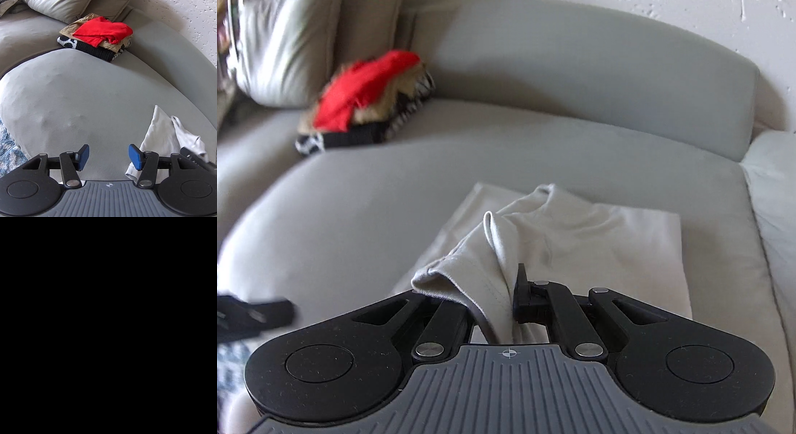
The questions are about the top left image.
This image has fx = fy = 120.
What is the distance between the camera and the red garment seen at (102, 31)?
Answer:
I'd say 40.9 cm.
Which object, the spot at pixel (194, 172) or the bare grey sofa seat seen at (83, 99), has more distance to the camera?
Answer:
The bare grey sofa seat seen at (83, 99), it's more distant.
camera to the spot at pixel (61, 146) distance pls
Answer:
Around 19.8 cm.
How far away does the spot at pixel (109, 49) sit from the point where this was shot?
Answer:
Around 43.6 cm.
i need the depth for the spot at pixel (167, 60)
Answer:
57.5 cm or so.
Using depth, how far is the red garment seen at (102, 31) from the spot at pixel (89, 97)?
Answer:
The distance is about 28.9 cm.
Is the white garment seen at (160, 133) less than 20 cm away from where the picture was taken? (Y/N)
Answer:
N.
